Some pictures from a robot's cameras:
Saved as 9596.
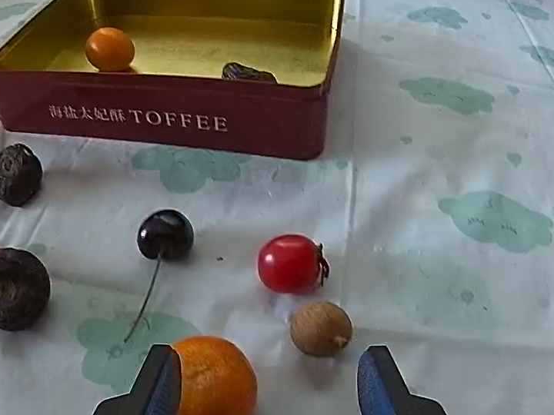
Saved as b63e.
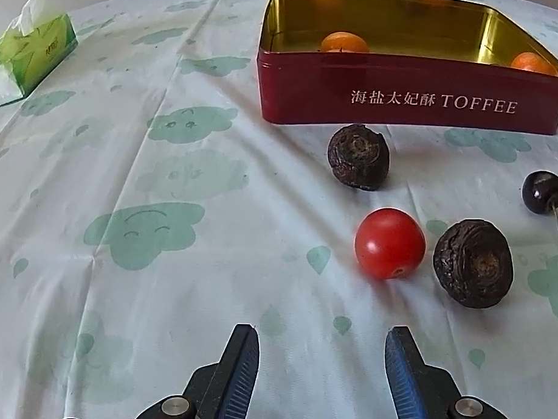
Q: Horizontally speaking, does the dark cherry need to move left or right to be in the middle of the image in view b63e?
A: Left
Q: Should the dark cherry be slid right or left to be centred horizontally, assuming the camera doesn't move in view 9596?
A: Right
